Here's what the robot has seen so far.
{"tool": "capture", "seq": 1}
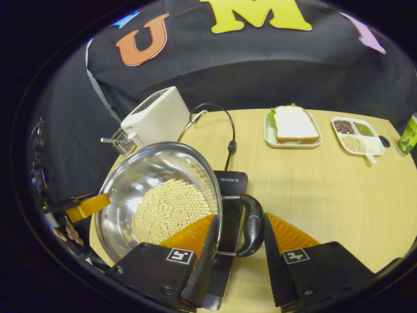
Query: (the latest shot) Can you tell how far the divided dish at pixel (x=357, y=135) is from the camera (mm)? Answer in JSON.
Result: {"estimate_mm": 229}
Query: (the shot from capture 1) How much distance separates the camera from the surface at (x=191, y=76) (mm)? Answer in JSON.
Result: {"estimate_mm": 480}
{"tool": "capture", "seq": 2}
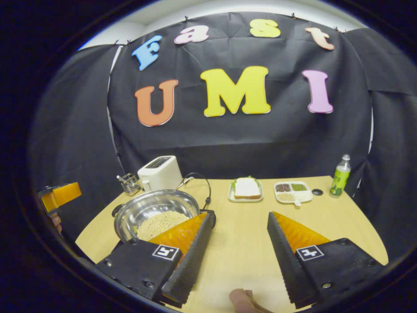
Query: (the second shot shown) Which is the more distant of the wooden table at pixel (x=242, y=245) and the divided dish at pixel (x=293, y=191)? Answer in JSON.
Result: {"estimate": "divided dish"}
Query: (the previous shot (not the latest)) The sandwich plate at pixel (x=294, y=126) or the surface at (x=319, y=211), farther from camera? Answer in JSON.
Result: {"estimate": "sandwich plate at pixel (x=294, y=126)"}
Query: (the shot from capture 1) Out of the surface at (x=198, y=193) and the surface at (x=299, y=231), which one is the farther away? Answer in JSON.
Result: {"estimate": "surface at (x=198, y=193)"}
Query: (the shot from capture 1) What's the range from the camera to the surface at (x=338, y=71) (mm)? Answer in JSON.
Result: {"estimate_mm": 271}
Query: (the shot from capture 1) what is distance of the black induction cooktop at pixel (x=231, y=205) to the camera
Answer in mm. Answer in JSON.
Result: {"estimate_mm": 213}
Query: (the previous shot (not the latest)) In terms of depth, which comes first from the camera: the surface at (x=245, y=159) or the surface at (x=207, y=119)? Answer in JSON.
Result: {"estimate": "surface at (x=245, y=159)"}
